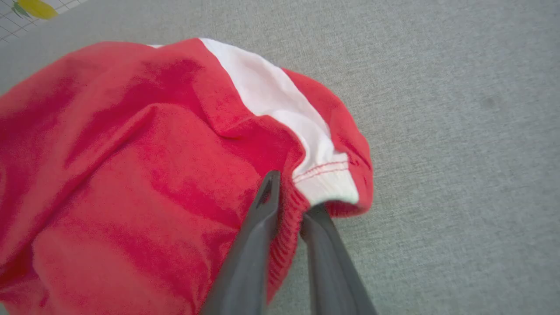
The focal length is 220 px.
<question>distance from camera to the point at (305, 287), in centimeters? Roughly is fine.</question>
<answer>About 11 cm.</answer>
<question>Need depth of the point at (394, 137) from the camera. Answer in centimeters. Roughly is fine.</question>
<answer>About 12 cm.</answer>
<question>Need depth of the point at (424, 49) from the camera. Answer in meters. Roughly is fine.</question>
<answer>About 0.14 m.</answer>
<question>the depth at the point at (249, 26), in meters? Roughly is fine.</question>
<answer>About 0.17 m.</answer>
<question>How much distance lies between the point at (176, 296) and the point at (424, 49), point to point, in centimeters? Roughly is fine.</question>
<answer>About 21 cm.</answer>
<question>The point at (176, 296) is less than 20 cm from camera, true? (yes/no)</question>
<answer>Yes.</answer>
